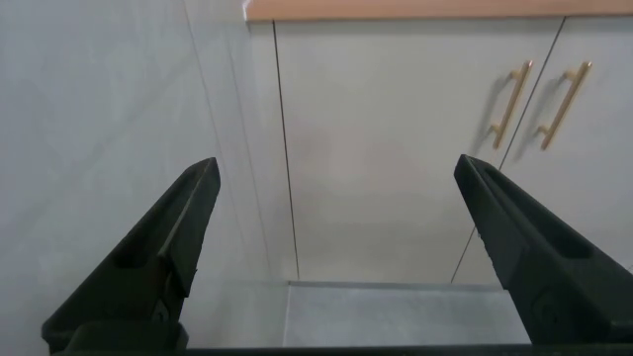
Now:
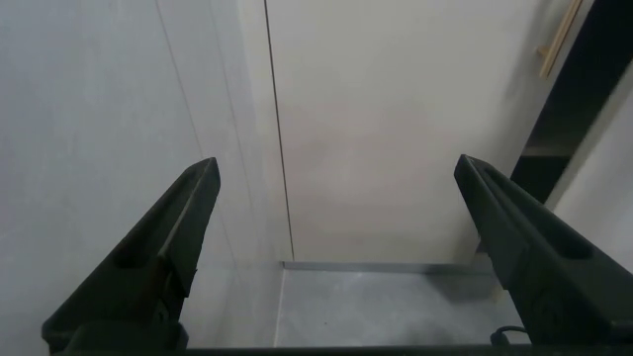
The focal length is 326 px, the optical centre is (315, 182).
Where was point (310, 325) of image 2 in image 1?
[313, 337]
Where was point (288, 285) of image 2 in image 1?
[294, 301]
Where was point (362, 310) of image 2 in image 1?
[358, 323]
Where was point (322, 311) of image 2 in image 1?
[324, 325]
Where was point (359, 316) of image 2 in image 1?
[355, 329]
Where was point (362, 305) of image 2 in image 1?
[358, 319]
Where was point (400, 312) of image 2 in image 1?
[390, 326]
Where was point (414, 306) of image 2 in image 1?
[403, 320]
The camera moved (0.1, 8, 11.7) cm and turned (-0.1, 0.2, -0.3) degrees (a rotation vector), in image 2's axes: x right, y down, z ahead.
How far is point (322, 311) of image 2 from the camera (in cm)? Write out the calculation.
Match in image 1: (324, 325)
Lens distortion: small
Without the rotation = (324, 325) rotated by (0.1, -0.2, 0.3) degrees = (322, 324)
Disparity in y = 324 - 311 = 13 px
Pixels from centre = 324 - 182 = 142 px
Depth = (focal length × move down - pixels from centre × move ahead) / disparity = (326 × 8 - 142 × 11.7) / 13 = (2608 - 1661.4) / 13 = 946.6 / 13 = 72.8 cm
